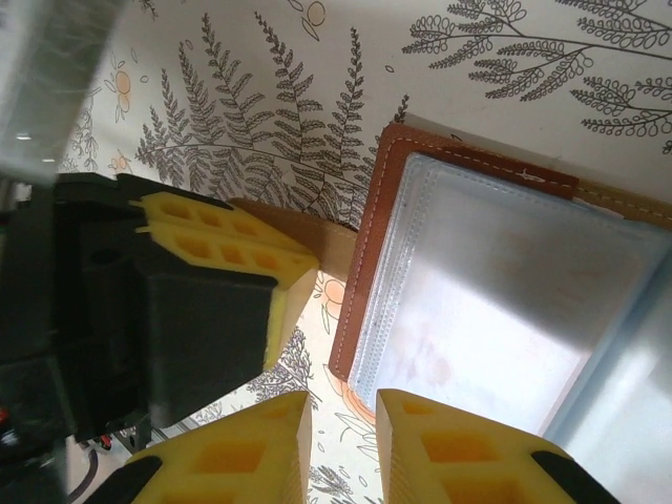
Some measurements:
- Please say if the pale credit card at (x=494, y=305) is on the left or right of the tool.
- That's right.
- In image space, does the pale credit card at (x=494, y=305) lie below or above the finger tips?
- In the camera image, the pale credit card at (x=494, y=305) is above the finger tips.
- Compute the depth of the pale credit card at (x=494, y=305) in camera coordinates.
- I'd estimate 0.116 m.
